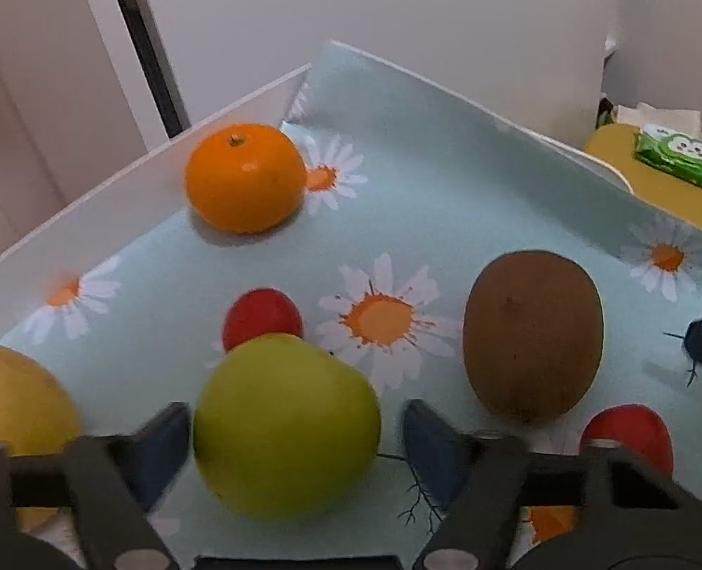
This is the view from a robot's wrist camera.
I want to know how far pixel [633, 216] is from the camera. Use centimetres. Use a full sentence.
The camera sees pixel [633, 216] at a depth of 19.7 centimetres.

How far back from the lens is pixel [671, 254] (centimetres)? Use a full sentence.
Measured from the camera, pixel [671, 254] is 19.6 centimetres away.

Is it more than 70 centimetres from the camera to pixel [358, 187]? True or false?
False.

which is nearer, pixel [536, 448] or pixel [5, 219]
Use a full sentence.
Of pixel [536, 448] and pixel [5, 219], the one in front from the camera's view is pixel [536, 448].

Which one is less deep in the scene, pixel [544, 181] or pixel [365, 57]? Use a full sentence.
In this photo, of pixel [544, 181] and pixel [365, 57], the one closer to the camera is pixel [544, 181].

